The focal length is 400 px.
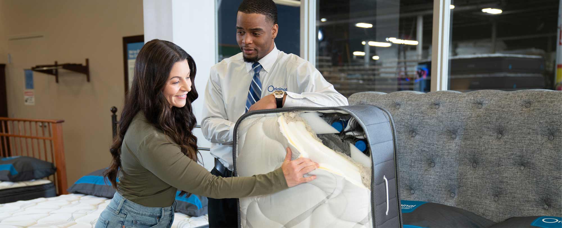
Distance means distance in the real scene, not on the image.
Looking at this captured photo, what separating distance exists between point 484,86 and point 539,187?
154 cm

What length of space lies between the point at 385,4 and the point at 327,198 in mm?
2315

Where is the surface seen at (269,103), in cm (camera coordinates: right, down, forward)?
(-3, -3, 122)

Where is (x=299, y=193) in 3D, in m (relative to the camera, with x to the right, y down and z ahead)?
(0.05, 0.22, 1.10)

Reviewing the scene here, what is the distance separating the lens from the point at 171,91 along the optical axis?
1.22 metres

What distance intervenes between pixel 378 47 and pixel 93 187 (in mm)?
2312

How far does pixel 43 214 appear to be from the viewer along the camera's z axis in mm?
2346

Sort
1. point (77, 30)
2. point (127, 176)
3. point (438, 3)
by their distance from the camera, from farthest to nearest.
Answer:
point (77, 30) > point (438, 3) > point (127, 176)

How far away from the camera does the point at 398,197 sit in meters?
1.14

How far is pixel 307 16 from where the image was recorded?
3139 millimetres

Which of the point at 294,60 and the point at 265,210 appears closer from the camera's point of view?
the point at 265,210

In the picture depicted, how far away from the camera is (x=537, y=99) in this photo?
5.01ft

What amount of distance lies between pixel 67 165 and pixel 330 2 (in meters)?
3.63

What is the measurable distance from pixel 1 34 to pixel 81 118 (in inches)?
83.3

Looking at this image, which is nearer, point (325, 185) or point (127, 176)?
point (325, 185)

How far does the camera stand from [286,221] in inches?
44.8

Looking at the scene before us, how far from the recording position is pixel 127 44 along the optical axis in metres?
4.07

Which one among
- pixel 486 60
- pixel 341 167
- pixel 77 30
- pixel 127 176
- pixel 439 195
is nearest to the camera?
pixel 341 167

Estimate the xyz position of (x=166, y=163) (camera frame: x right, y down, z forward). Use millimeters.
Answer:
(-321, 139, 1134)

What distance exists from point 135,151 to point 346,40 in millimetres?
2426

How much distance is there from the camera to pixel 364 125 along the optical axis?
3.34 ft

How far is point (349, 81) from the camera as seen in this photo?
3330mm

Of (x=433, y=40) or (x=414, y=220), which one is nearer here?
(x=414, y=220)
